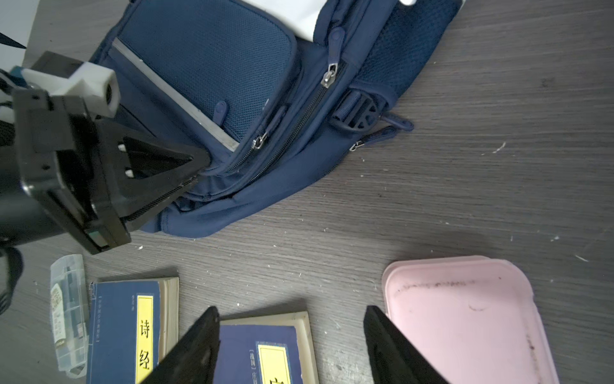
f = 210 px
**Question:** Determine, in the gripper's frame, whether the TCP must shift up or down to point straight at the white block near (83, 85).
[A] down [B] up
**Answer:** B

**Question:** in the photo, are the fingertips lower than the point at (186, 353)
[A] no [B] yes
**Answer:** A

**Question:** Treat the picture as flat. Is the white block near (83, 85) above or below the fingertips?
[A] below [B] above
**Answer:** B

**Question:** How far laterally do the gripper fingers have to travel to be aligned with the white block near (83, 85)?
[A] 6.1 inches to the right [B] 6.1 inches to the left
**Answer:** B

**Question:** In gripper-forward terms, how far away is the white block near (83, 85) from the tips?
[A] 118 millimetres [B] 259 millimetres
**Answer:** A

